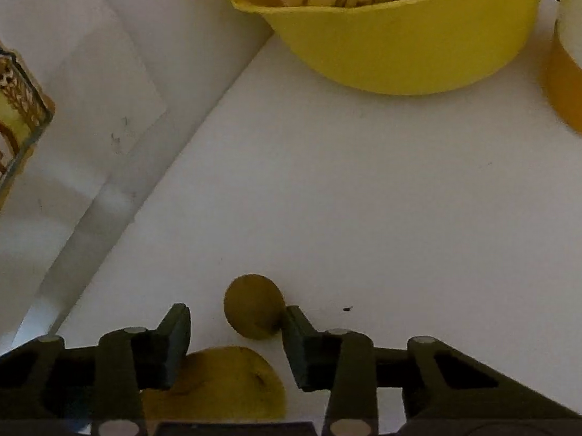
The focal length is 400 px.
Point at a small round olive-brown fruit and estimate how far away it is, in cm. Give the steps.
Position in the image: (253, 306)
Endpoints: (245, 337), (261, 275)
Span in pixels = √((261 - 245)² + (337 - 275)²) = 64 px
True span ≈ 2.5 cm
Distance from the camera = focal length · true span / span in pixels = 400 · 2.5 / 64 = 15.6 cm
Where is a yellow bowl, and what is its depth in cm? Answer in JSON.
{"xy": [406, 41], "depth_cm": 14.8}
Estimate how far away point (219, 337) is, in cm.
18.9
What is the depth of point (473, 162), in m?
0.18
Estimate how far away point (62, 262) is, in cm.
21.7
